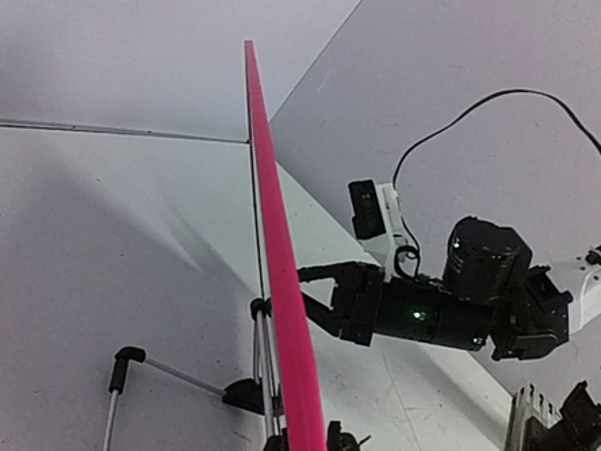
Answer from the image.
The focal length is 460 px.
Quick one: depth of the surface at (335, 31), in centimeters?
89.1
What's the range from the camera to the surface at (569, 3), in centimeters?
65.6
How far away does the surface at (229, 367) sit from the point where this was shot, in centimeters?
41.8
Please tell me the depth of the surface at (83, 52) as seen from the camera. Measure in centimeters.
52.0
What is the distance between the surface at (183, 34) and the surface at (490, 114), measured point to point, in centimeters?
53.6
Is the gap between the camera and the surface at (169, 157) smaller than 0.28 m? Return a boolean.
false
